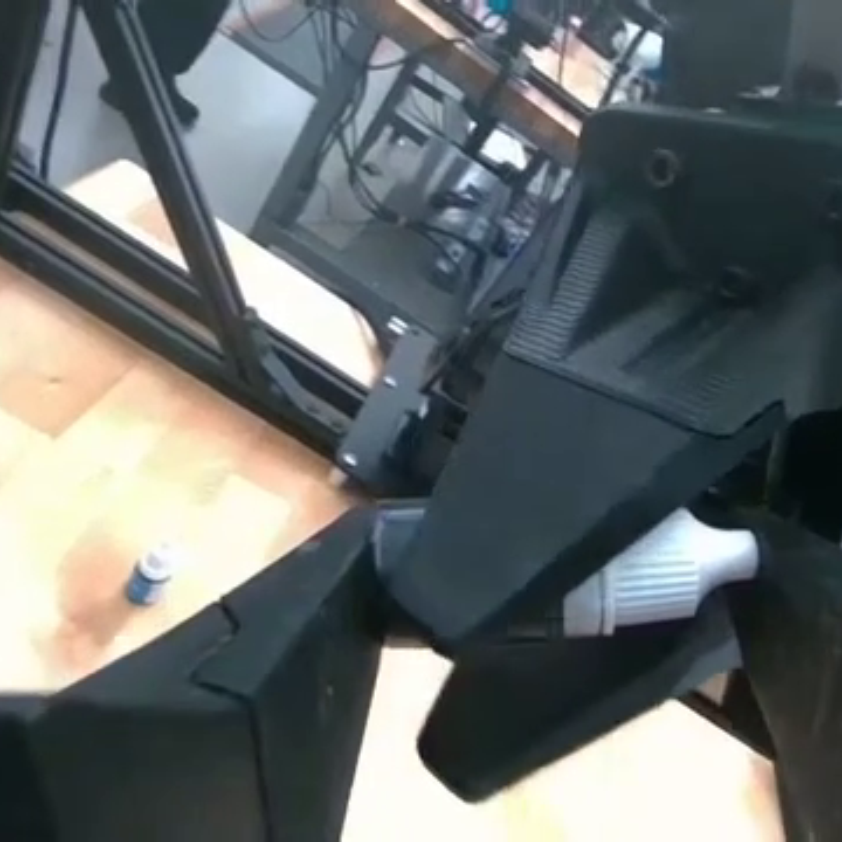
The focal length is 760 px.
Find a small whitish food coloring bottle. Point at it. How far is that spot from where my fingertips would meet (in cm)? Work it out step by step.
Where the fingertips would meet: at (542, 549), depth ≈ 10.9 cm
Small whitish food coloring bottle: at (660, 576), depth ≈ 8.9 cm
Forward = object depth - fingertip depth = 8.9 - 10.9 = -2.0 cm
Right of the fingertips ≈ 1.2 cm
Down from the fingertips ≈ 0.0 cm
Distance = sqrt(forward^2 + right^2 + down^2) = sqrt((-2.0)^2 + 1.2^2 + 0.0^2) = 2.3 cm
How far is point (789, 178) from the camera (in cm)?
9.4
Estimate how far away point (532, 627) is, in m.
0.09
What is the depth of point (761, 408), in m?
0.09
